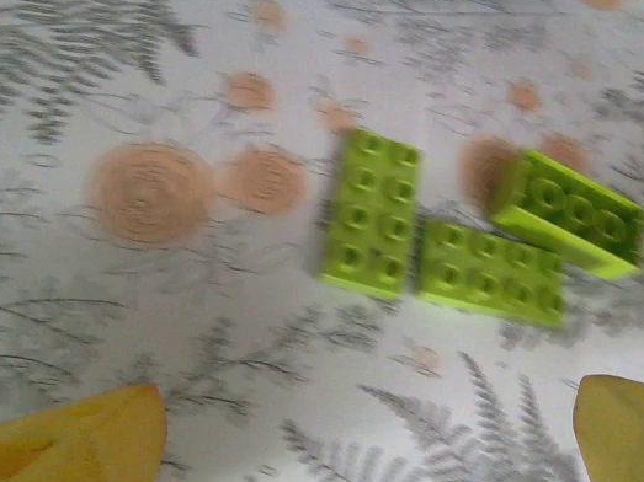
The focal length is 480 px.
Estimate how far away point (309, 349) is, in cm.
16.8
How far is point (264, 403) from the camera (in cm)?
15.8
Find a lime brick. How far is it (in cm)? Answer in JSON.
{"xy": [474, 271], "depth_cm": 18.8}
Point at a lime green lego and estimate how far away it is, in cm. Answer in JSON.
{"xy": [546, 204], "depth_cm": 19.7}
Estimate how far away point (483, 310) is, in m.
0.189
